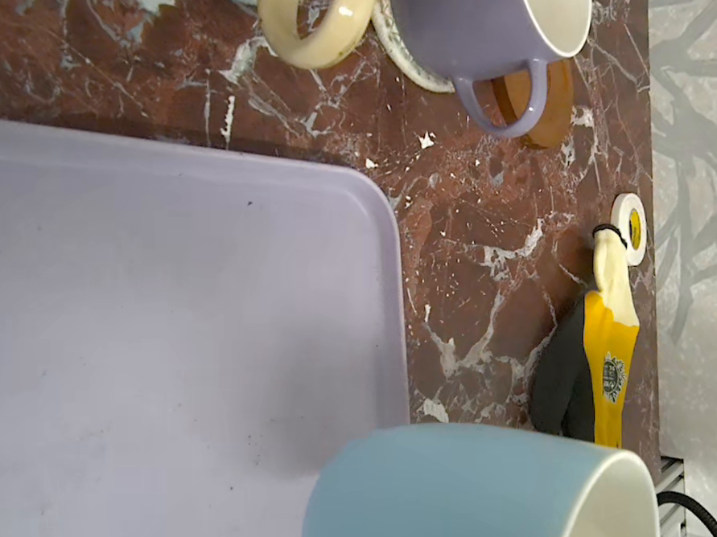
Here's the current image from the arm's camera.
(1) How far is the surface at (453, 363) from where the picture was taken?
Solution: about 34.9 centimetres
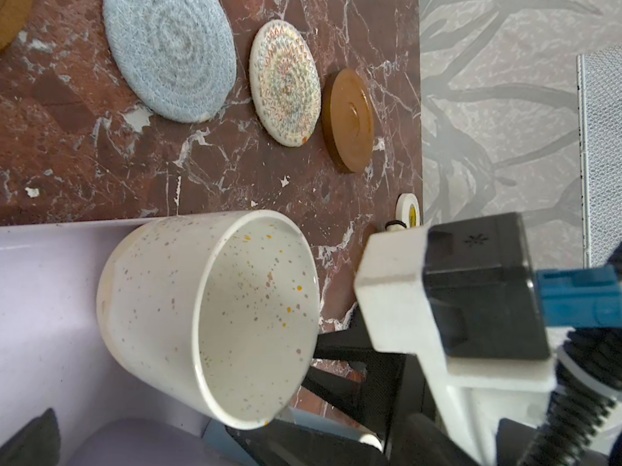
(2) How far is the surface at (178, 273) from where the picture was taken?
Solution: about 13.9 centimetres
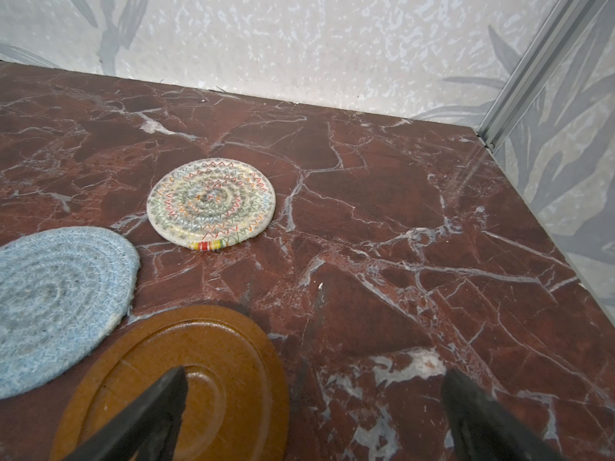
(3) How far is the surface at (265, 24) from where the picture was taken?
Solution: about 35.2 centimetres
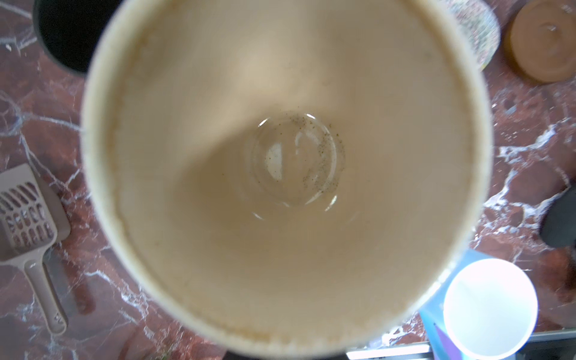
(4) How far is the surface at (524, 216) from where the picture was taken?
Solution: about 28.7 centimetres
